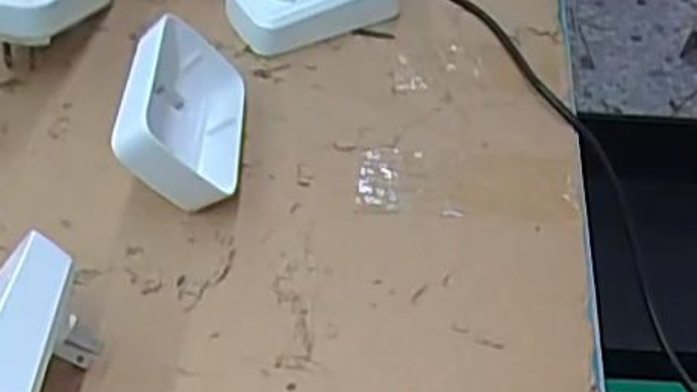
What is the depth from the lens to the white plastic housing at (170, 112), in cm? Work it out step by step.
Edges: (179, 18), (181, 208)
Real size parallel to the image plane ≈ 9.2 cm
Size in pixels = √((181 − 179)² + (208 − 18)²) = 190 px
Focal length ≈ 940 px
Depth = focal length × real size ÷ size in pixels = 940 × 9.2 ÷ 190 = 45.5 cm
